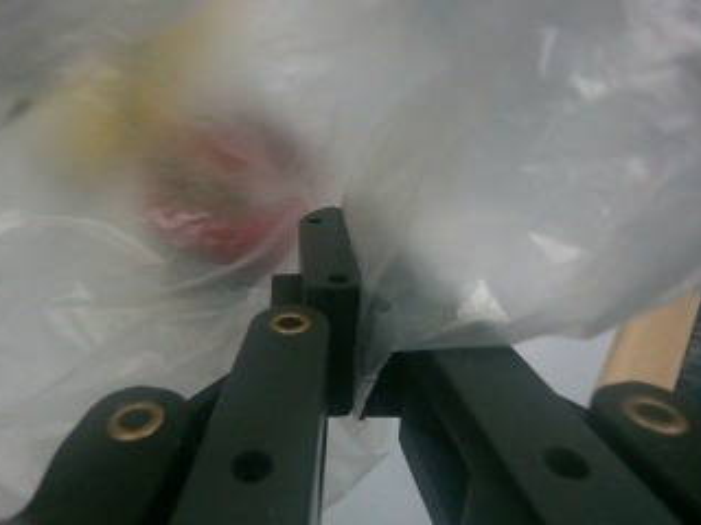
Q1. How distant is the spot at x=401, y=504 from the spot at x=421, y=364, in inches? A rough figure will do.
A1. 5in.

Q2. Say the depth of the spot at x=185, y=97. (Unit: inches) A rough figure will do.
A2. 7in.

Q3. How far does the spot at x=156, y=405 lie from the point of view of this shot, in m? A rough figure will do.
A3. 0.06m.

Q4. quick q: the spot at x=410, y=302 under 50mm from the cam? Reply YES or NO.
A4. NO.

